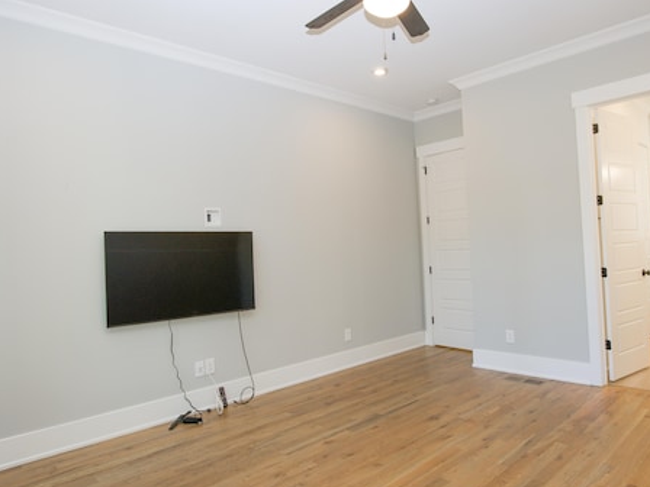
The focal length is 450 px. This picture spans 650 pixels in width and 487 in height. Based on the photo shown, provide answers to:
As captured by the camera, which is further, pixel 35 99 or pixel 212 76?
pixel 212 76

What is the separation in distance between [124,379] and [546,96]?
425 centimetres

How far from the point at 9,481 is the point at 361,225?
357 centimetres

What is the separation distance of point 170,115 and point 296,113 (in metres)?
1.28

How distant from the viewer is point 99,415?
11.1 feet

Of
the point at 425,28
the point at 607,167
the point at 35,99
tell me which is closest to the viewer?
the point at 425,28

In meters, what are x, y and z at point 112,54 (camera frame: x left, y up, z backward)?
(1.58, 1.43, -3.53)

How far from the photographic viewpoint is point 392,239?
538cm

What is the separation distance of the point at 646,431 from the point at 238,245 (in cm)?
332

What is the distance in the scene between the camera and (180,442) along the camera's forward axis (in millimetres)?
3255

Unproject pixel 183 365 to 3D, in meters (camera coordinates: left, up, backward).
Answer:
(1.13, -0.99, -3.78)

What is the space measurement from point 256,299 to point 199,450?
55.5 inches

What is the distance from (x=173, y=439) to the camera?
10.9 feet

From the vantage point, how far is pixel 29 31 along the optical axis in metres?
3.22

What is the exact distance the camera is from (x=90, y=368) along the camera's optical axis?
11.0 ft

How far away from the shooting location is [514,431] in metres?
2.96

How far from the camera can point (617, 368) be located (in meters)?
3.74

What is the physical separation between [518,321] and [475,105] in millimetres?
2221

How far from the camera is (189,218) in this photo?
12.6 ft

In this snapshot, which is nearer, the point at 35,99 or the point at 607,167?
the point at 35,99

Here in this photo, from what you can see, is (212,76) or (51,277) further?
(212,76)

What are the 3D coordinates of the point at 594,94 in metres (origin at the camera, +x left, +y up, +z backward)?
(-2.31, 1.27, -3.63)

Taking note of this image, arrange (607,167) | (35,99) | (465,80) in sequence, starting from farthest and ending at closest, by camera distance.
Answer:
1. (465,80)
2. (607,167)
3. (35,99)
